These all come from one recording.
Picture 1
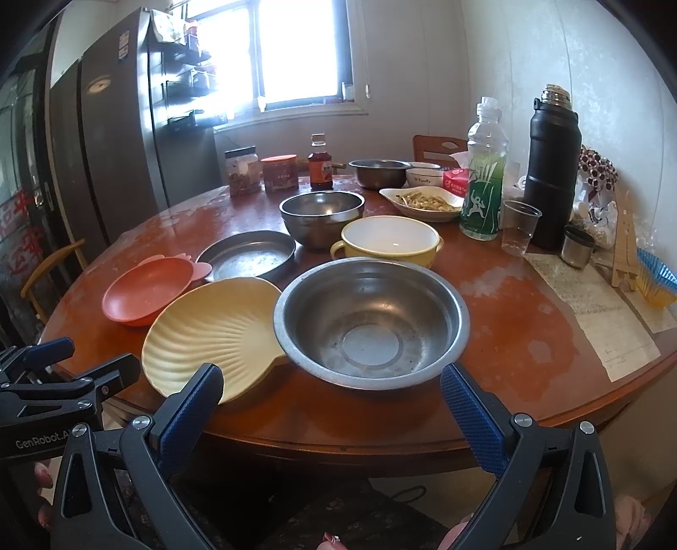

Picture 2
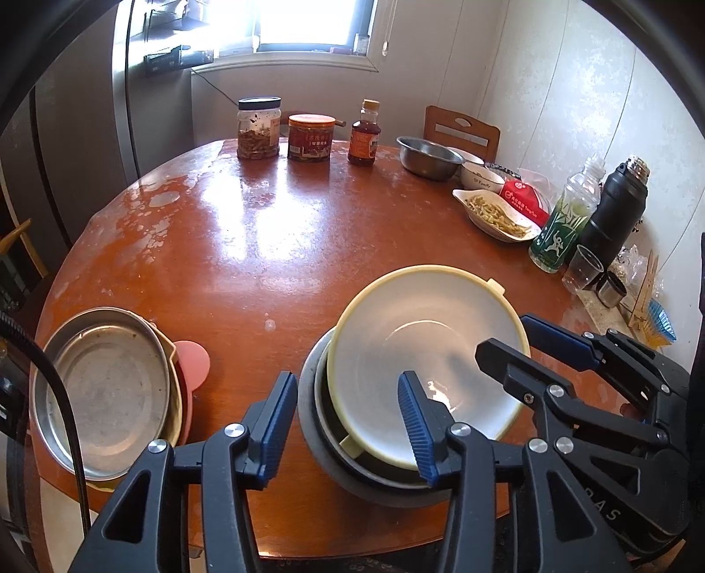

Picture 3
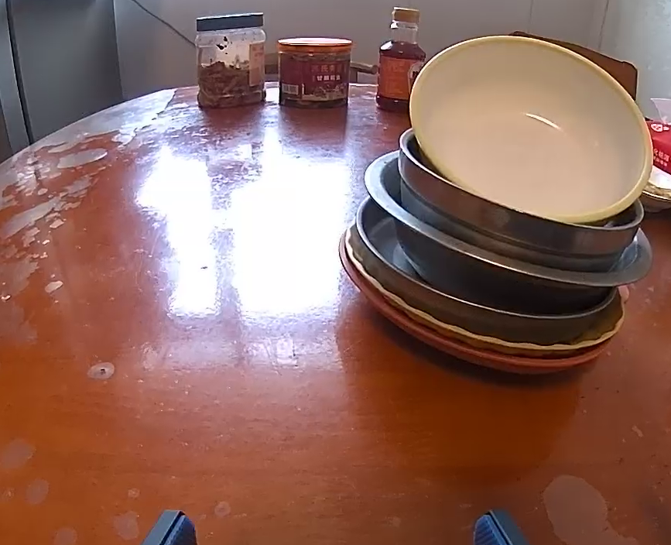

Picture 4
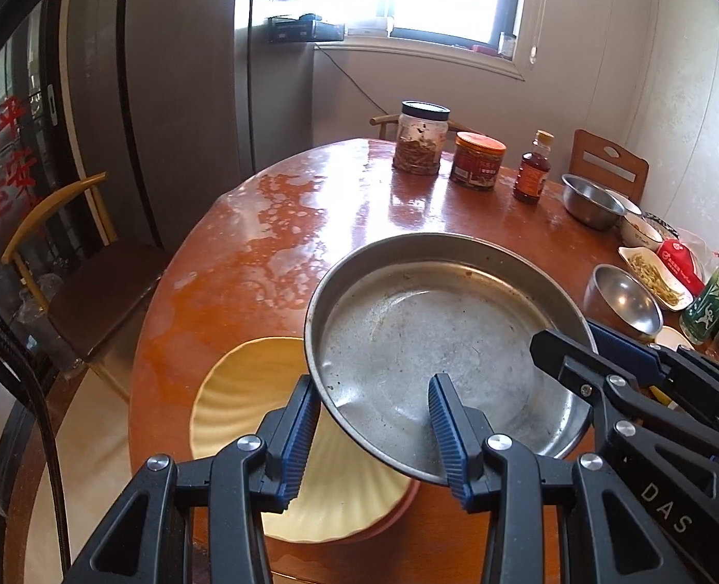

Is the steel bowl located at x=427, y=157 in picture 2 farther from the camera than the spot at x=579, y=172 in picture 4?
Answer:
No
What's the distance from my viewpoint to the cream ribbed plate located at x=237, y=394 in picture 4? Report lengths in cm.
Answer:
21.3 cm
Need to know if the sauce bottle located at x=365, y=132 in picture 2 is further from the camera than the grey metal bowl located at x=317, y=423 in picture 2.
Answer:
Yes
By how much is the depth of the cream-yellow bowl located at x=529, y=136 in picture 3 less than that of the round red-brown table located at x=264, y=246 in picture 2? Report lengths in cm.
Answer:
11.0 cm
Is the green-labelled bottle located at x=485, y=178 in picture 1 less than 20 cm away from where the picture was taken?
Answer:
No
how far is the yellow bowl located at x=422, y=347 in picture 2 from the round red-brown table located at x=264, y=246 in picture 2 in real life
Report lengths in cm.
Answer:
23.6 cm
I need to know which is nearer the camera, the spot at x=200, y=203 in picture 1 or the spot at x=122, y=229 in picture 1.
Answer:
The spot at x=200, y=203 in picture 1
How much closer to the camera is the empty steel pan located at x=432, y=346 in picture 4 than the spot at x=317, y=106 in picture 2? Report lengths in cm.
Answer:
92.4 cm
